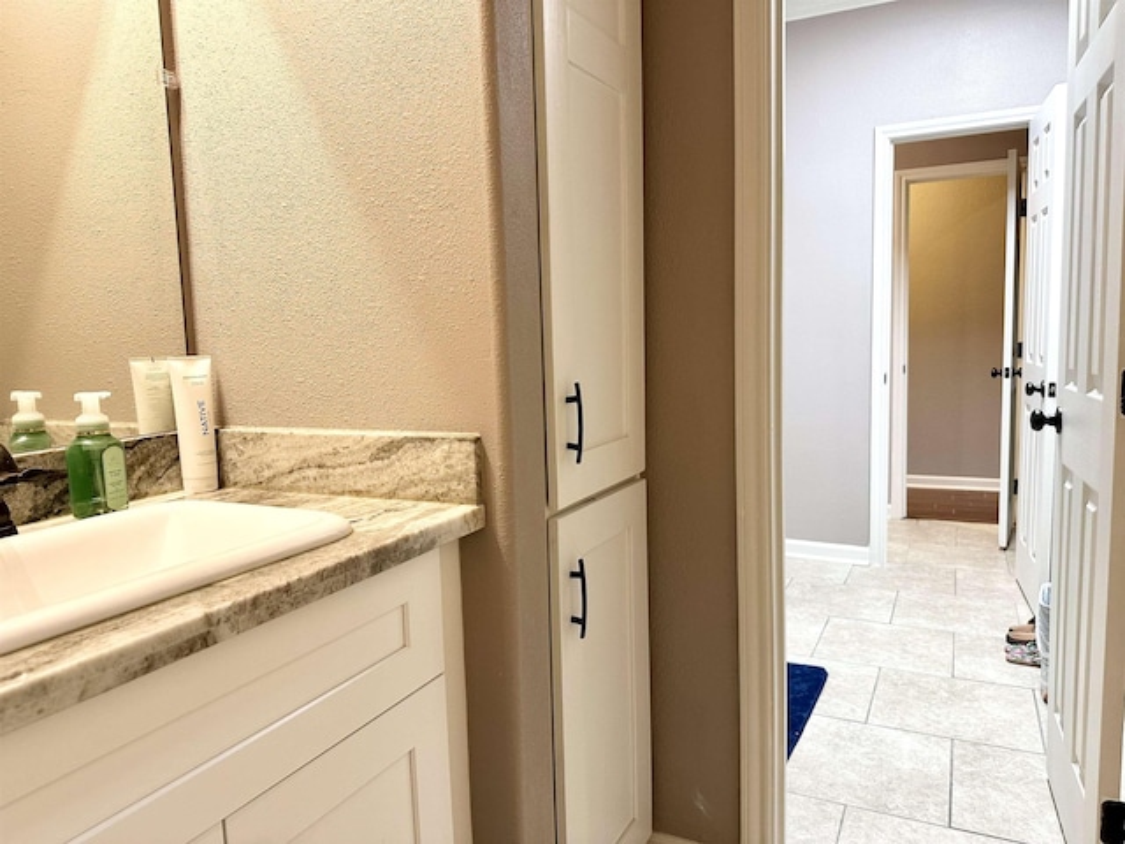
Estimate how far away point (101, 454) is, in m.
1.142
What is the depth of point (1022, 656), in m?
2.723
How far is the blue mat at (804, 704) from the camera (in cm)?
252.7
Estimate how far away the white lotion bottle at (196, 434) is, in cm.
130.2
